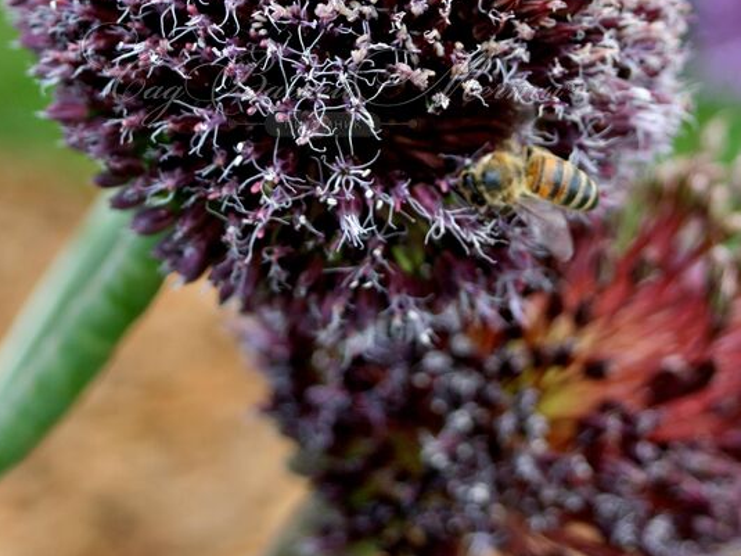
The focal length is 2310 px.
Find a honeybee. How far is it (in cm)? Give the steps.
Pixel: (532, 190)
Opposite edges: (471, 164), (590, 210)
Size in pixels = sqrt((590 - 471)^2 + (210 - 164)^2) = 128 px
Physical size: about 1.2 cm
Distance from the camera = focal length * physical size / size in pixels = 2310 * 1.2 / 128 = 21.7 cm
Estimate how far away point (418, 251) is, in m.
0.219
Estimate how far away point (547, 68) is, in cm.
21.5
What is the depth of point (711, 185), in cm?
26.2
